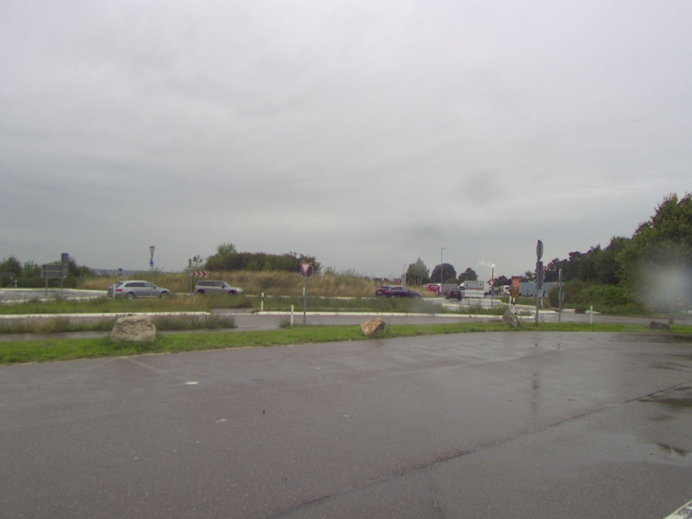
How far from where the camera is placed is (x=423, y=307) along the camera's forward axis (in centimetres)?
3617

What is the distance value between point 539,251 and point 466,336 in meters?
6.01

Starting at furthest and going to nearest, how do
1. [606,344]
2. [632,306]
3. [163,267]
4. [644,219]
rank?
[163,267] > [632,306] > [644,219] > [606,344]

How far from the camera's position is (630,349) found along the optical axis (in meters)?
12.6

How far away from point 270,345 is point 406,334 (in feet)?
14.5

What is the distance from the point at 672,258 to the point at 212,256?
5459 cm

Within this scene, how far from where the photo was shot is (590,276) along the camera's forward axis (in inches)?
2450

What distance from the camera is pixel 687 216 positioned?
23689mm

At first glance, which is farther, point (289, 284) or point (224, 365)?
point (289, 284)

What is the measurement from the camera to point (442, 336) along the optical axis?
1413cm

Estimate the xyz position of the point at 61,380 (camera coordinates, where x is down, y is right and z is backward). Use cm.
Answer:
(154, -379, -702)

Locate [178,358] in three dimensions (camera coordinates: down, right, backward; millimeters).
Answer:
(1621, -2850, -9081)

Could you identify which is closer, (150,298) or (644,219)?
(644,219)

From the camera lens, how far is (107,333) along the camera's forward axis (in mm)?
10445

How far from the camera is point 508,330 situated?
1620cm

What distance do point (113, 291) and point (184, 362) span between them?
98.0 feet

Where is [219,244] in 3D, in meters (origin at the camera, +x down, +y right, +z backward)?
(-2.05, -17.85, -75.87)

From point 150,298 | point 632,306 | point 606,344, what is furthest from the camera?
point 632,306

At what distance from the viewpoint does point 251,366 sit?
856 cm

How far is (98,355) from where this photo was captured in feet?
30.0

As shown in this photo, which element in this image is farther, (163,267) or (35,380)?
(163,267)

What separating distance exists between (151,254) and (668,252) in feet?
97.7

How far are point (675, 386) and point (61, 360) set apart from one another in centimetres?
940
